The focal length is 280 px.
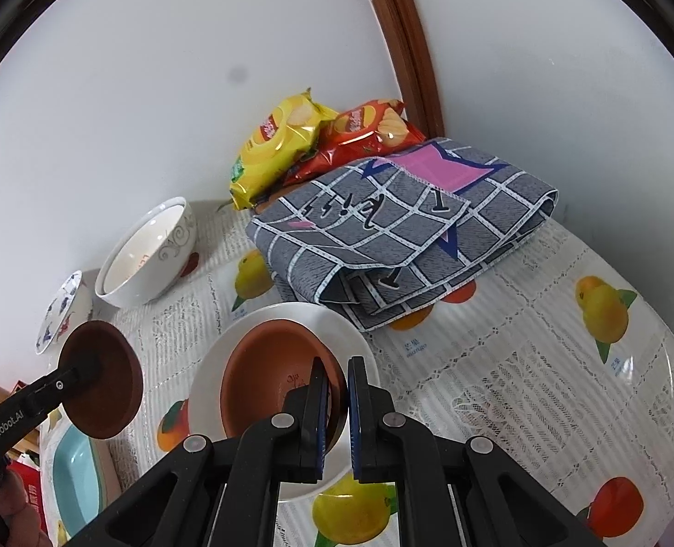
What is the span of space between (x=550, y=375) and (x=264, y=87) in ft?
1.689

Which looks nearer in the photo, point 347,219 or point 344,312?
point 344,312

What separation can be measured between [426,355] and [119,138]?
1.686 feet

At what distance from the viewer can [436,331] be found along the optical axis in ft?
0.647

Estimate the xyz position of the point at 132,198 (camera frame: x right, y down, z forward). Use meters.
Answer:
(-0.350, -0.136, 0.382)

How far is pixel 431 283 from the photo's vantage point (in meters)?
0.204

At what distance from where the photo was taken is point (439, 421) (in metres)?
0.155

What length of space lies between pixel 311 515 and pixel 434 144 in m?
0.374

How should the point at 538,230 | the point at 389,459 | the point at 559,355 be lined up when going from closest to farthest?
the point at 389,459
the point at 559,355
the point at 538,230

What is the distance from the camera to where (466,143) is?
451 millimetres

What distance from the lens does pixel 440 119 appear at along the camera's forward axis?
0.470 m

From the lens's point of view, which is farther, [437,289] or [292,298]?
[292,298]

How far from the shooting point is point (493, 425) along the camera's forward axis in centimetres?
14.0

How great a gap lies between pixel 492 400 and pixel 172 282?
376 mm

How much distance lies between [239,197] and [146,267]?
0.157m

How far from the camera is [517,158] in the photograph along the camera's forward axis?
1.172ft

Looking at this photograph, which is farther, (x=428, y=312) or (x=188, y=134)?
(x=188, y=134)

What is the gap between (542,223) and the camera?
203 millimetres

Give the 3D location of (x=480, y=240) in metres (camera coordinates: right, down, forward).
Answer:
(0.118, -0.028, 0.212)

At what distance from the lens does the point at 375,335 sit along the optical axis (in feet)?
0.684

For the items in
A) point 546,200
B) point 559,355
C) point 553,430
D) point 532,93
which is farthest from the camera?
point 532,93

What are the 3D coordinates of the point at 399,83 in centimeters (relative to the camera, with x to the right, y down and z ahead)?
(11.9, -37.2, 45.1)

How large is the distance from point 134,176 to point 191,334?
30.7 centimetres
